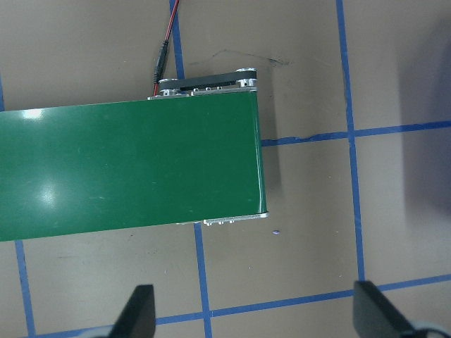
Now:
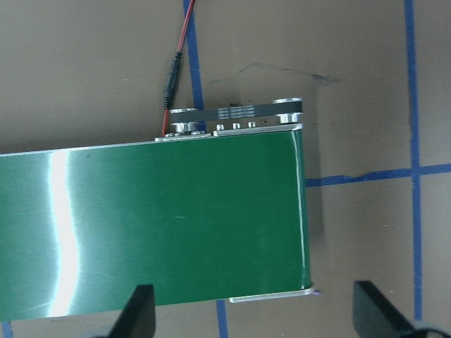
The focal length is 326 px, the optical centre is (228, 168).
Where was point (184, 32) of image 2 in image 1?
[170, 25]
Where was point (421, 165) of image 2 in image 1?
[355, 129]
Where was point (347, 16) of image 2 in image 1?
[293, 15]
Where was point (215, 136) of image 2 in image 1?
[192, 95]
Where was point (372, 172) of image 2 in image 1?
[317, 135]
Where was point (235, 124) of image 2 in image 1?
[207, 88]
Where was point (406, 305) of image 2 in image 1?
[350, 244]
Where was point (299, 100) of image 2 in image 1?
[254, 70]
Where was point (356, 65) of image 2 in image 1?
[301, 52]
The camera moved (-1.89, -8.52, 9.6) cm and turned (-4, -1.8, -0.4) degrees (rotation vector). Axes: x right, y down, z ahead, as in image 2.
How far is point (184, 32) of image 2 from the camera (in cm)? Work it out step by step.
In image 1: (170, 25)
Lens distortion: small
With the camera's turn undone = (170, 25) rotated by (4, 1.8, 0.4) degrees = (180, -3)
Parallax in y = -3 - 32 = -35 px
Pixels from centre = -3 - 168 = -171 px
Depth = (focal length * move down - pixels from centre * move ahead) / parallax = (326 * (-8.52) - (-171) * 9.6) / (-35) = (-2777.52 - (-1641.6)) / (-35) = -1135.92 / (-35) = 32.5 cm
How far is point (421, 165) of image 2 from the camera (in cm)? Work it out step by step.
In image 1: (355, 129)
Lens distortion: small
With the camera's turn undone = (355, 129) rotated by (4, 1.8, 0.4) degrees = (369, 106)
Parallax in y = 106 - 165 = -59 px
Pixels from centre = 106 - 168 = -62 px
Depth = (focal length * move down - pixels from centre * move ahead) / parallax = (326 * (-8.52) - (-62) * 9.6) / (-59) = (-2777.52 - (-595.2)) / (-59) = -2182.32 / (-59) = 37.0 cm
